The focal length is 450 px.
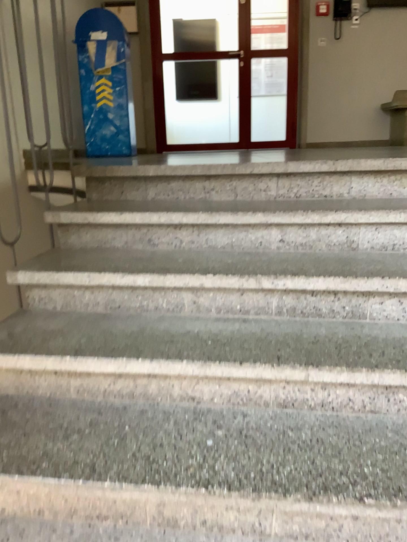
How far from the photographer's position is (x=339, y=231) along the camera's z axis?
5.71 feet

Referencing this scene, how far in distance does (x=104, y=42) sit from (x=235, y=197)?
2284 millimetres

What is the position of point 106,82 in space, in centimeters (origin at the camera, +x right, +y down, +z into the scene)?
(-75, -142, 351)

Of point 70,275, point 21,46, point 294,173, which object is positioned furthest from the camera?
point 21,46

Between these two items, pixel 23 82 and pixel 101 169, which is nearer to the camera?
pixel 101 169

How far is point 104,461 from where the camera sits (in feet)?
3.72

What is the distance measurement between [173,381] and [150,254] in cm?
60

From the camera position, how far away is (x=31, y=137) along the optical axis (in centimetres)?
300

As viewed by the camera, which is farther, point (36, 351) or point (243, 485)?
point (36, 351)

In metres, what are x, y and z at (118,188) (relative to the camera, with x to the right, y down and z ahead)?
(-0.39, -0.36, 2.10)

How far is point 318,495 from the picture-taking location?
3.33ft

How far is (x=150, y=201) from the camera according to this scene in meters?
1.95

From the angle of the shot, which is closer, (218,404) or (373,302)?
(218,404)

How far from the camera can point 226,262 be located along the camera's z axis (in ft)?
5.46

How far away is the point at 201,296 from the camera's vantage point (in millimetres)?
1566

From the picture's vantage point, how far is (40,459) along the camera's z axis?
1146 mm

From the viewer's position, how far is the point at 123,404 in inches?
53.6

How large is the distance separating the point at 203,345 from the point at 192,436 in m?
0.28

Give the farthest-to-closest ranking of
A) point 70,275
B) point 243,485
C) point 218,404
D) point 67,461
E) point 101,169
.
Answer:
point 101,169 > point 70,275 > point 218,404 > point 67,461 > point 243,485

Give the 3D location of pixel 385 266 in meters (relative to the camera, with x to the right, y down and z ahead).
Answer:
(0.64, 0.01, 1.59)

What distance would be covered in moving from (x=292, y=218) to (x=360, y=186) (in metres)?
0.37

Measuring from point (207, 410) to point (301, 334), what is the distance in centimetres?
38

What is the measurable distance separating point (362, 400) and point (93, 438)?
29.5 inches
